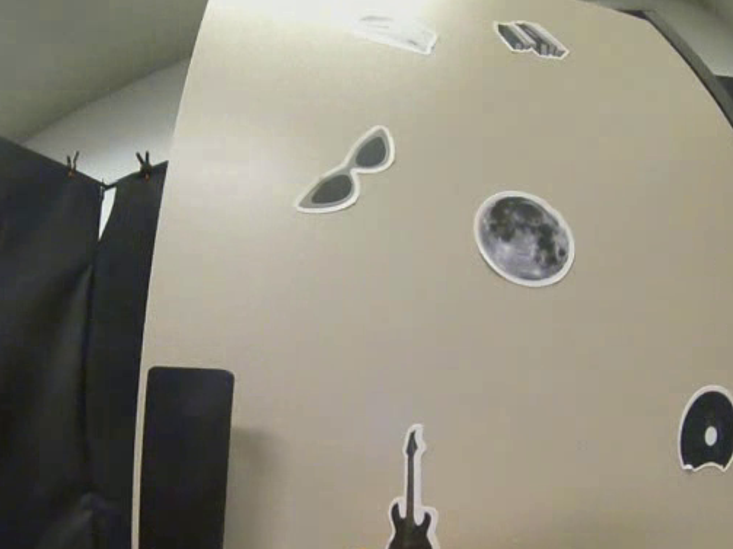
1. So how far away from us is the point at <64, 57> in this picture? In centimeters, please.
The point at <64, 57> sits about 189.8 centimeters away.
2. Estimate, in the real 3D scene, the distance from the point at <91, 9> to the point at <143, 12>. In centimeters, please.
The distance is about 26.4 centimeters.
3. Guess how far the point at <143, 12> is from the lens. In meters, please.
I'd estimate 1.804 meters.
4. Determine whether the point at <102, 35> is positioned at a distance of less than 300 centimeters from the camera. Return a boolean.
True
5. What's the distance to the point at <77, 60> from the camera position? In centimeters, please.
Somewhere near 196.0 centimeters.
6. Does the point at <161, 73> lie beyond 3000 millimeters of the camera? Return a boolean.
False
